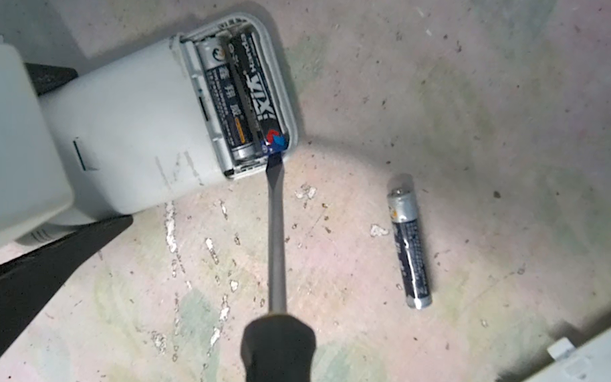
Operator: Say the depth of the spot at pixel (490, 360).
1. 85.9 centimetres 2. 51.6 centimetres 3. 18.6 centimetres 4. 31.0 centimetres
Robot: 3
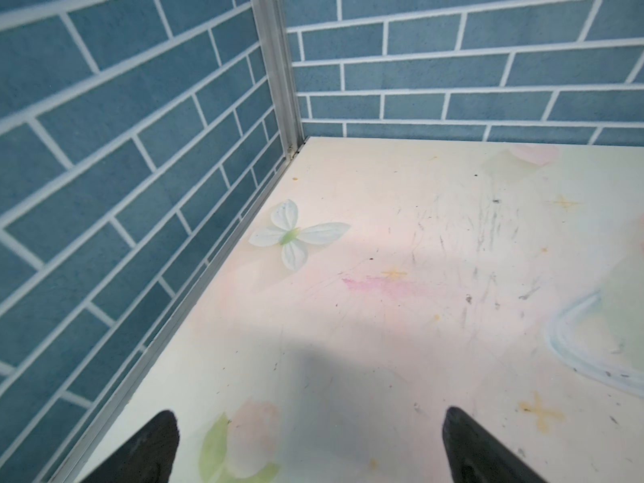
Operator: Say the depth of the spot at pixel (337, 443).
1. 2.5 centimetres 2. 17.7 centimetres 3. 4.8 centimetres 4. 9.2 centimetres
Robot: 2
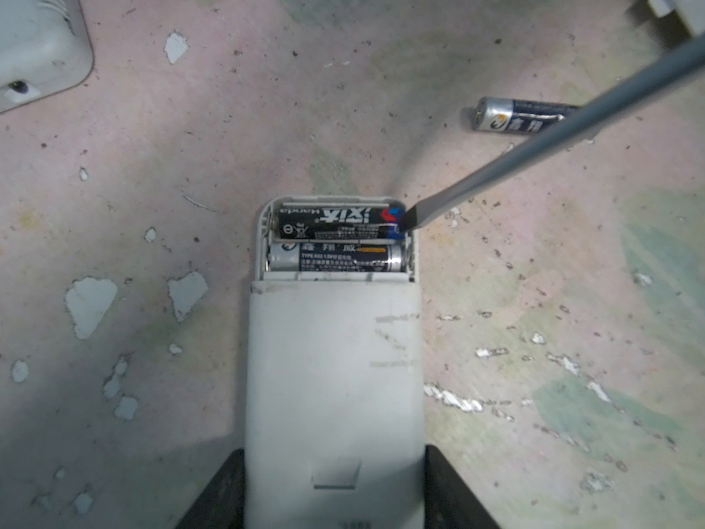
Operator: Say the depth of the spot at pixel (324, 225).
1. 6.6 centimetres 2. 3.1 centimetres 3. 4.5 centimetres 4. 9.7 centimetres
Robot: 4
